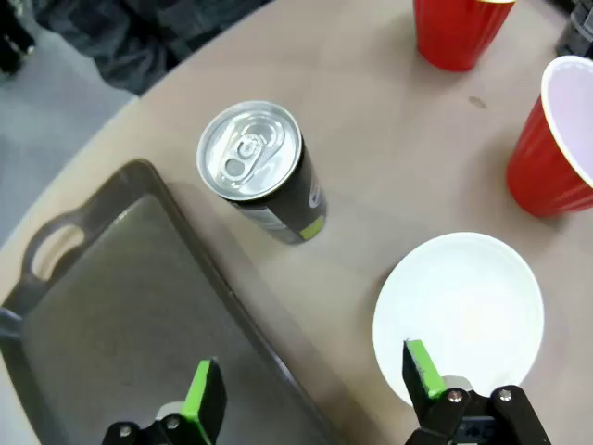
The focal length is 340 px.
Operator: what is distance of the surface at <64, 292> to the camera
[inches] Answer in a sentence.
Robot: Along the camera's viewing axis, the surface at <64, 292> is 9.6 inches out.
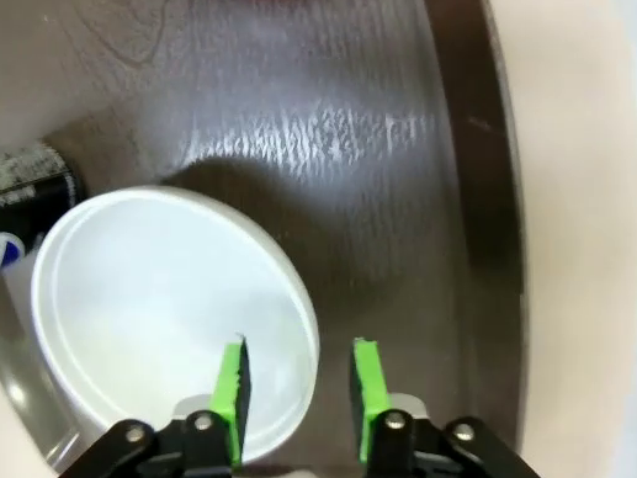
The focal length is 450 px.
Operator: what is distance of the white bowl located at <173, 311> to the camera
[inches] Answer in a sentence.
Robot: Along the camera's viewing axis, the white bowl located at <173, 311> is 7.4 inches out.
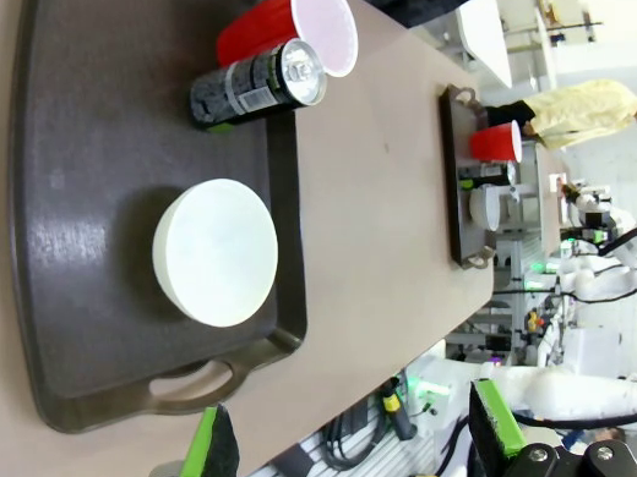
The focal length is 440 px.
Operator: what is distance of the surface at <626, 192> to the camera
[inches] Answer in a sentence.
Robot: Along the camera's viewing axis, the surface at <626, 192> is 145.1 inches out.
